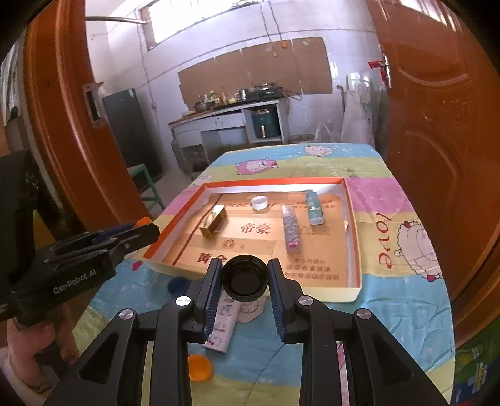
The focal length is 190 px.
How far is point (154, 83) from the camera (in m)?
2.057
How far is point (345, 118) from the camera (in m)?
1.266
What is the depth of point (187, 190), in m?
0.496
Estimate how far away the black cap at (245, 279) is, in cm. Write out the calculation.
True size ≈ 3.1 cm
Endpoints: (243, 254), (247, 302)
Apparent size = √((247 - 243)² + (302 - 254)²) = 48 px
Depth = focal length × true size / apparent size = 190 × 3.1 / 48 = 12.3 cm
